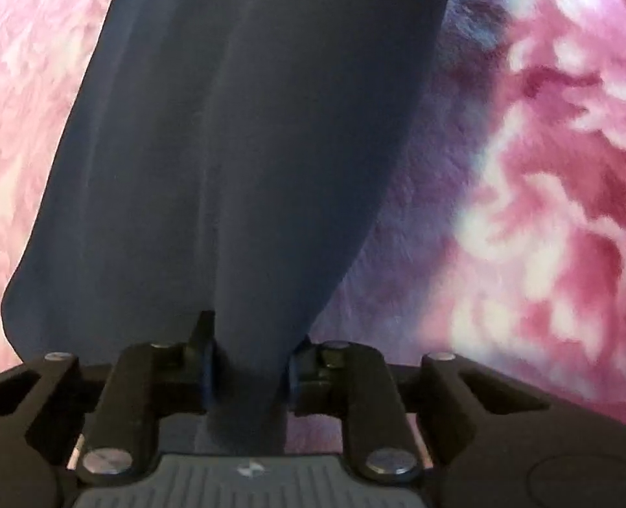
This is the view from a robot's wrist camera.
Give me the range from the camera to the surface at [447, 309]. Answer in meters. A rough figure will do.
about 0.15 metres
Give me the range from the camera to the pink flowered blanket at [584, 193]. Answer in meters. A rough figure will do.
about 0.13 metres
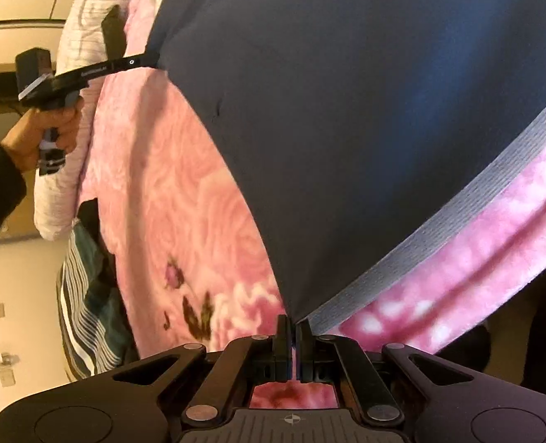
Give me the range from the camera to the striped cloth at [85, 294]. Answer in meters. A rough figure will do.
about 0.53 metres
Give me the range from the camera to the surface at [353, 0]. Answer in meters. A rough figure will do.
about 0.13 metres
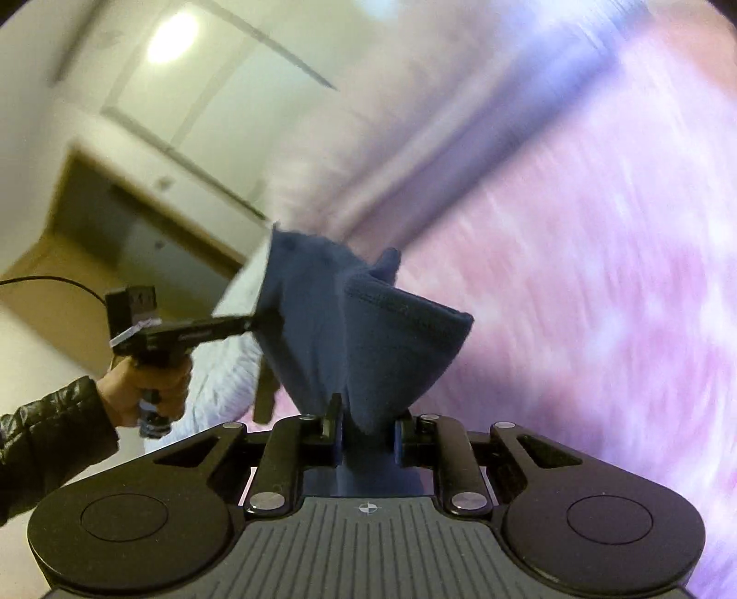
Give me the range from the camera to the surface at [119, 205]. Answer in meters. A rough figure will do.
about 2.24 metres
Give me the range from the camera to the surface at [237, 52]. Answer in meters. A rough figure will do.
about 1.64 metres
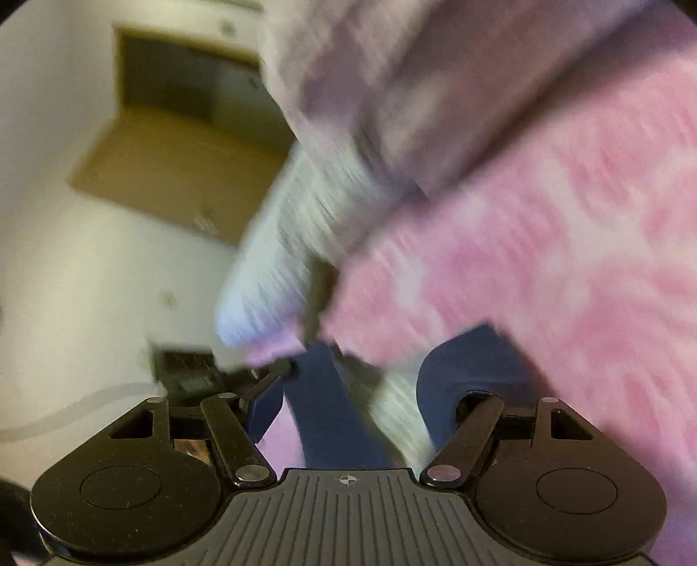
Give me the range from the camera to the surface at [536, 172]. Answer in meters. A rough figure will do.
about 0.17 metres
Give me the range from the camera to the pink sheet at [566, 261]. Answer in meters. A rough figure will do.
about 0.13 metres
